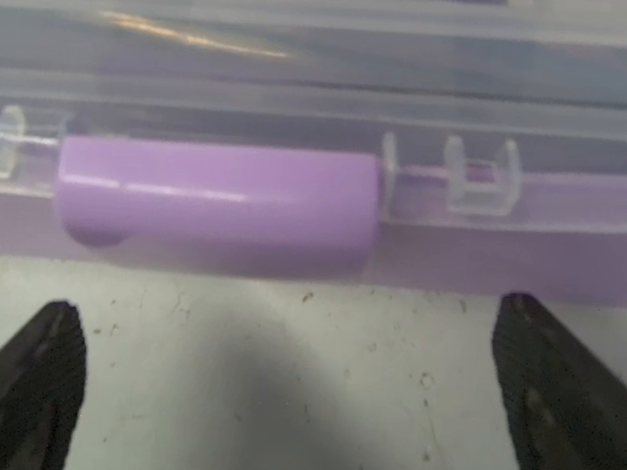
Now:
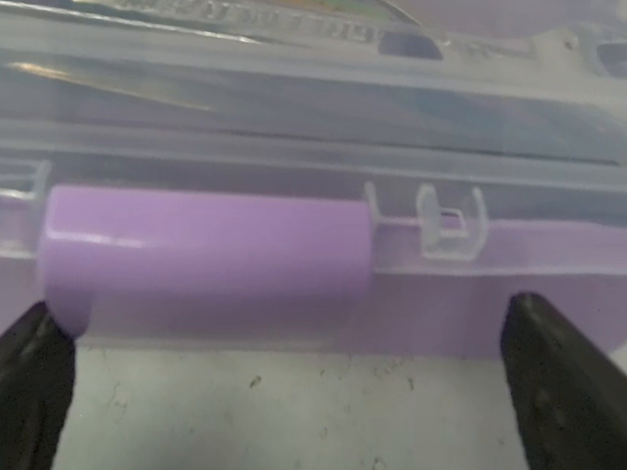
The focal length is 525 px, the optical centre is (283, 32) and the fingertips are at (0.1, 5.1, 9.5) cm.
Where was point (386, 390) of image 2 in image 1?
[437, 311]
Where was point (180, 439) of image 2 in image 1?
[238, 343]
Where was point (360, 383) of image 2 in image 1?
[410, 303]
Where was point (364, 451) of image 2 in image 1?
[413, 366]
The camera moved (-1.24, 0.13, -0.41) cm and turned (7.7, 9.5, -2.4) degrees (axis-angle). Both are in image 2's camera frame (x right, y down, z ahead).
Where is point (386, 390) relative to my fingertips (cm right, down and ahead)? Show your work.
Match in image 1: (437, 311)
Lens distortion: small
Without the rotation = (437, 311) rotated by (-7.7, -9.5, 2.4) degrees = (341, 402)
Disparity in x = 341 - 386 = -45 px
Pixels from centre = 341 - 283 = 58 px
Depth = (focal length · move right - pixels from centre · move ahead) / disparity = (525 · (-1.24) - 58 · (-0.41)) / (-45) = (-651 - (-23.78)) / (-45) = -627.22 / (-45) = 13.9 cm
Right of the camera ≈ 2.7 cm
Down from the camera ≈ 8.9 cm
Offset = (right, down, depth) - fingertips = (2.7, 8.9, 13.9) - (0.1, 5.1, 9.5) = (2.6, 3.8, 4.4) cm
Between the fingers? no
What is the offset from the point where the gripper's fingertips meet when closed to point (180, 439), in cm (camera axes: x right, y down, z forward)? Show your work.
Match in image 1: (238, 343)
Lens distortion: small
Without the rotation = (238, 343) rotated by (-7.7, -9.5, 2.4) degrees = (122, 456)
Disparity in x = 122 - 180 = -58 px
Pixels from centre = 122 - 283 = -161 px
Depth = (focal length · move right - pixels from centre · move ahead) / disparity = (525 · (-1.24) - (-161) · (-0.41)) / (-58) = (-651 - 66.01) / (-58) = -717.01 / (-58) = 12.4 cm
Right of the camera ≈ -2.5 cm
Down from the camera ≈ 9.0 cm
Offset = (right, down, depth) - fingertips = (-2.5, 9.0, 12.4) - (0.1, 5.1, 9.5) = (-2.6, 3.9, 2.9) cm
Between the fingers? no
